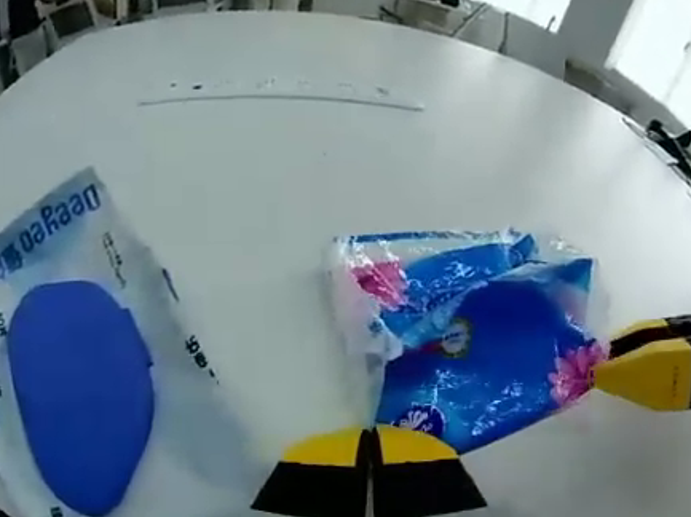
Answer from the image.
Can you measure the blue tissue pack at column 476, row 347 to the thin pale strip at column 278, row 93? Reply in plain English. My estimate is 28.4 centimetres.
distance camera point column 221, row 161
Reply in plain English. It's roughly 21.3 centimetres from the lens.
Of the white table at column 329, row 185 and point column 493, row 452, which sits deeper in the scene? Reply in plain English. I think the white table at column 329, row 185.
